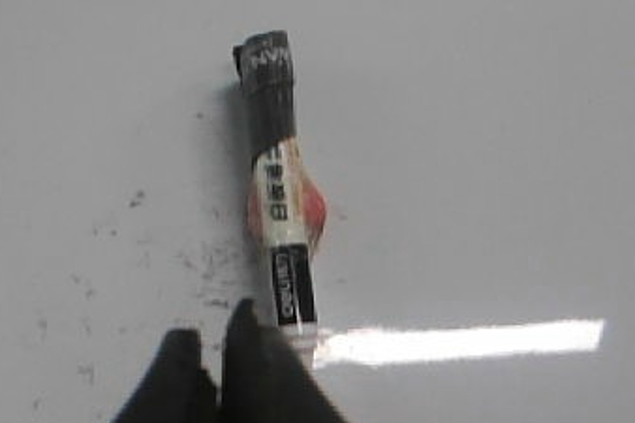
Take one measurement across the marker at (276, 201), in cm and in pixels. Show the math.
True size: about 2.8 cm
Endpoints: (248, 204), (321, 198)
Size in pixels = sqrt((321 - 248)^2 + (204 - 198)^2) = 73 px
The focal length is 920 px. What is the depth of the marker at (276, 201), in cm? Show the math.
Distance from the camera = focal length * true size / size in pixels = 920 * 2.8 / 73 = 35.3 cm
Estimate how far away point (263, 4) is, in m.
0.378
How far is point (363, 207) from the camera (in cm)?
35.7
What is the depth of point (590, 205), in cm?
35.7
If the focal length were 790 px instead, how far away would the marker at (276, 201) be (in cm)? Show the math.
Distance from the camera = focal length * true size / size in pixels = 790 * 2.8 / 73 = 30.3 cm
